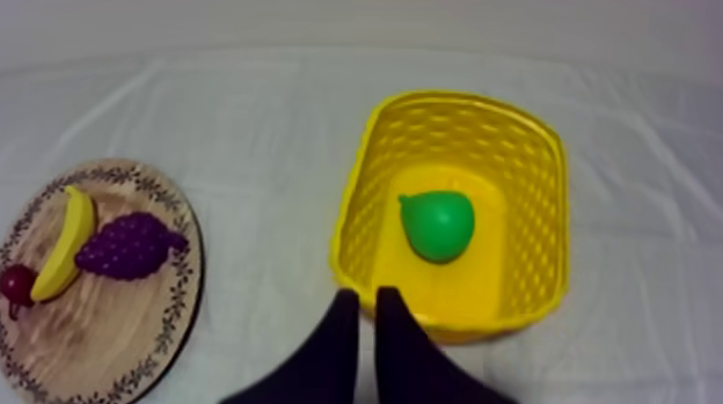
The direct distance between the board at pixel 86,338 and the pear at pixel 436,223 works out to 15 inches.
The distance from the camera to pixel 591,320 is 15 inches.
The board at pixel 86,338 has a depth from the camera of 15 inches.
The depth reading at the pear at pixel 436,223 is 15 inches.
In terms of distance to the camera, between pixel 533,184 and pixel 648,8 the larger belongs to pixel 648,8.
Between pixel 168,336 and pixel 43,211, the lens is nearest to pixel 168,336.
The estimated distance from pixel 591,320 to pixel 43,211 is 25 inches.
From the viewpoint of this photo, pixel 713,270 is 16 inches away.
